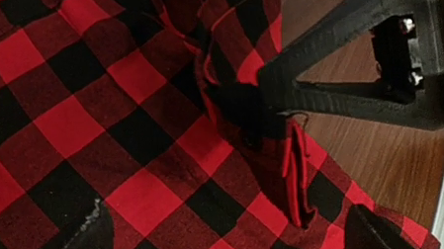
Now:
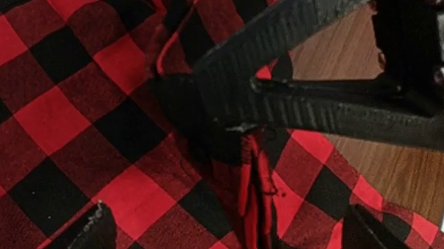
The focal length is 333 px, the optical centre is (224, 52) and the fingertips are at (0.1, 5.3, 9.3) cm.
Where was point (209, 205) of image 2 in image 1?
[212, 205]
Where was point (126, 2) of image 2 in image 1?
[136, 19]
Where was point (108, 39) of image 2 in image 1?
[120, 52]
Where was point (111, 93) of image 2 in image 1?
[123, 102]
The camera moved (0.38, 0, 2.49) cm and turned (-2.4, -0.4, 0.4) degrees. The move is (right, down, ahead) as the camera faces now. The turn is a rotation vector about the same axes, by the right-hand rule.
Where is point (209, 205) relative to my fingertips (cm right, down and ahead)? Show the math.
In image 1: (212, 205)
Lens distortion: too large to triangulate
Depth ≈ 21.8 cm
Right of the camera ≈ -1.1 cm
Down from the camera ≈ 10.8 cm
Offset = (right, down, depth) - fingertips = (-1.1, 10.8, 21.8) - (0.1, 5.3, 9.3) = (-1.2, 5.5, 12.5) cm
Between the fingers? no
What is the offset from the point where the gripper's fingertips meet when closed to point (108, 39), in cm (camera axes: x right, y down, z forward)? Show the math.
In image 1: (120, 52)
Lens distortion: too large to triangulate
Depth ≈ 24.6 cm
Right of the camera ≈ -9.0 cm
Down from the camera ≈ -1.0 cm
Offset = (right, down, depth) - fingertips = (-9.0, -1.0, 24.6) - (0.1, 5.3, 9.3) = (-9.1, -6.3, 15.3) cm
Between the fingers? no
